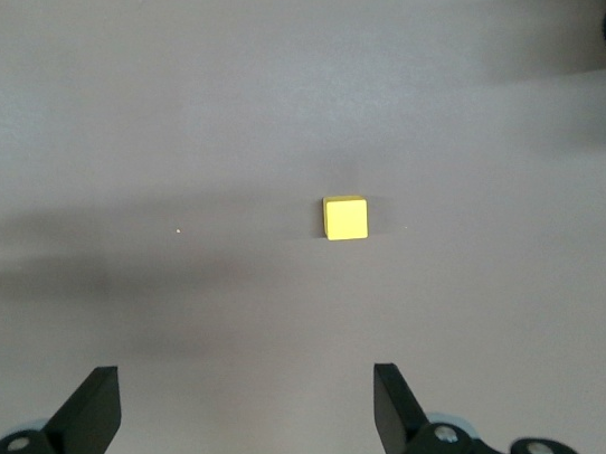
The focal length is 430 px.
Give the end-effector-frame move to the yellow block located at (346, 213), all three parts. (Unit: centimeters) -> Right by 10.3 centimetres, up by 1.8 centimetres, forward by 38.3 centimetres.
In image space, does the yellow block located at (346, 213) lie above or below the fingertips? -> Above.
